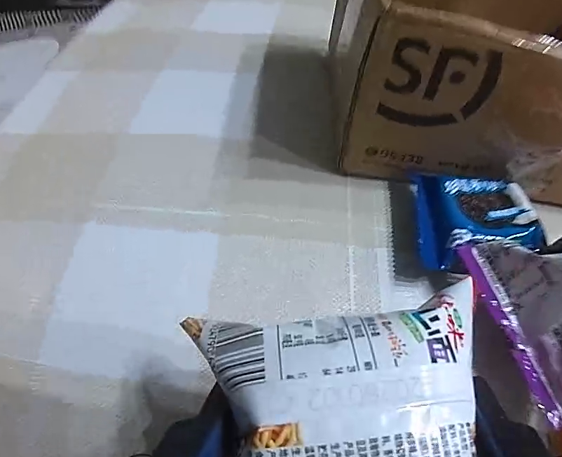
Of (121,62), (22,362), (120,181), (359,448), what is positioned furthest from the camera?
(121,62)

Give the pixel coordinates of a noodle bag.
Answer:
[359, 427]

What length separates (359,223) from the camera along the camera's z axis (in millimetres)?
241

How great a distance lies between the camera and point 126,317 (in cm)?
19.6

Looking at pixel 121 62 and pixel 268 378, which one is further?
pixel 121 62

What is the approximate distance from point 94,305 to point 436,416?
17.4 centimetres

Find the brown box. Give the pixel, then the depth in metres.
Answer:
(506, 91), 0.206 metres

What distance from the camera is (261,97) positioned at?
31.9cm

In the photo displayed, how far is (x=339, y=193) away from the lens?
0.256 meters

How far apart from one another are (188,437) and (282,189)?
186 millimetres

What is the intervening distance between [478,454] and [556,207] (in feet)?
0.869

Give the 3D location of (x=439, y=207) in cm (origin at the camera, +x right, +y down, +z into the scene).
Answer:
(8.7, -1.3, 22.8)

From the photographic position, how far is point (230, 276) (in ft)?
0.701

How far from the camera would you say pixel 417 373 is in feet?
0.277

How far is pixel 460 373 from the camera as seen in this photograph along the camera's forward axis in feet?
0.279

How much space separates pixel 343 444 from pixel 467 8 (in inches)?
15.25

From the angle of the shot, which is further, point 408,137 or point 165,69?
point 165,69

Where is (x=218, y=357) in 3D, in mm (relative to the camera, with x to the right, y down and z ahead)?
(-15, 29, 94)

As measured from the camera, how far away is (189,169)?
26.3cm
